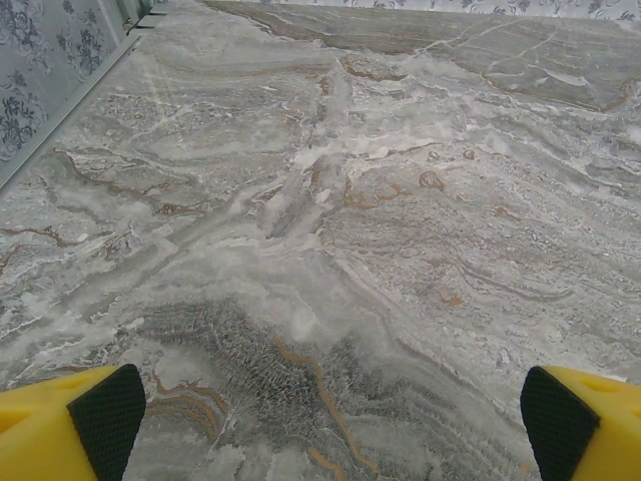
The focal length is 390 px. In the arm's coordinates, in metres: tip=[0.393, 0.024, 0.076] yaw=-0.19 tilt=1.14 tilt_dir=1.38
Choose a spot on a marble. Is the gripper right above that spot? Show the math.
Marble: at (335, 222)
Where the gripper would land: (332, 448)
Offset right in the picture ≈ 0.002 m
Offset up in the picture ≈ 0.105 m
Picture right, in the arm's axes = (cos(yaw), sin(yaw)) = (cos(-0.19), sin(-0.19)) = (0.982, -0.189)
Picture up, in the arm's axes = (-sin(yaw), cos(yaw)) = (0.189, 0.982)
Move = offset right * picture right + offset up * picture up = 0.002 * (0.982, -0.189) + 0.105 * (0.189, 0.982) = (0.022, 0.103) m
New position = tip + move = (0.393, 0.024) + (0.022, 0.103) = (0.415, 0.127) m
Distance to move = sqrt(0.022^2 + 0.103^2) = 0.105 m
Lined up (within 0.02 m)? 0.105 >= 0.02, so no
